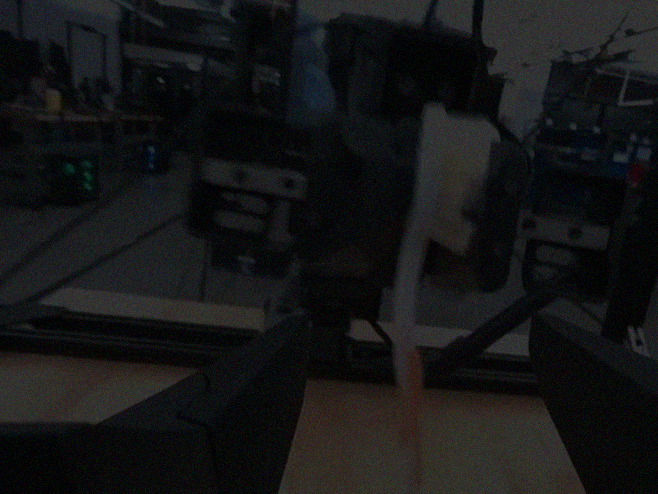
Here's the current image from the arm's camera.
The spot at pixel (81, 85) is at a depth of 463 centimetres.
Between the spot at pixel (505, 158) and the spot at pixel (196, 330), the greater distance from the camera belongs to the spot at pixel (196, 330).
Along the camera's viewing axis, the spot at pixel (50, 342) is 51 centimetres out.
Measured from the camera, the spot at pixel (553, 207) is 19 centimetres away.
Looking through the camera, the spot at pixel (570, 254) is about 19 centimetres away.
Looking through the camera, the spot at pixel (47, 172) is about 407 centimetres away.
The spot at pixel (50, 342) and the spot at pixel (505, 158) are 53 centimetres apart.
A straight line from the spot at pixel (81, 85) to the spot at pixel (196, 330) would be 495 centimetres long.
